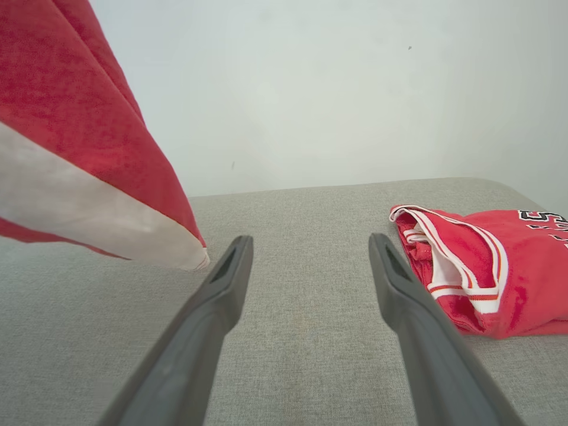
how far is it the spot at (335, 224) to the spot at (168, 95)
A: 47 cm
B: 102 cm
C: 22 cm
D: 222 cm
A
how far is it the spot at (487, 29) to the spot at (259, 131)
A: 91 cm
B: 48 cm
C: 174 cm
B
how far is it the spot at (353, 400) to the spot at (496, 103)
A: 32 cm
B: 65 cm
B
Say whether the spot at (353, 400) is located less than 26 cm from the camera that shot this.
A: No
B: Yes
B
